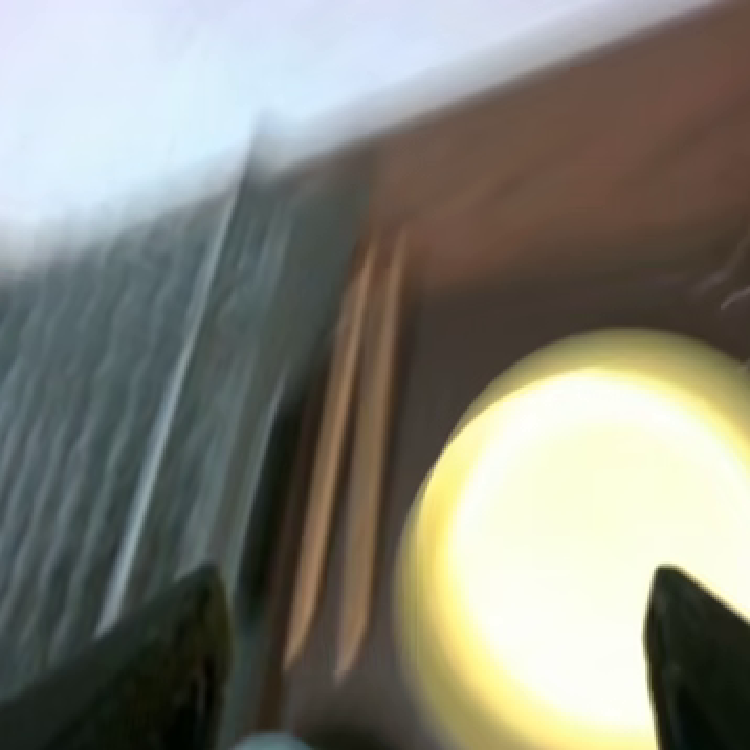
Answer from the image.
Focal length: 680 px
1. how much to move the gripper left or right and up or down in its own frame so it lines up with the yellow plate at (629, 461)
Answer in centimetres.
Right: 8.9 cm and down: 9.3 cm
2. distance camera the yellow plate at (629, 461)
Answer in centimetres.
30.9 cm
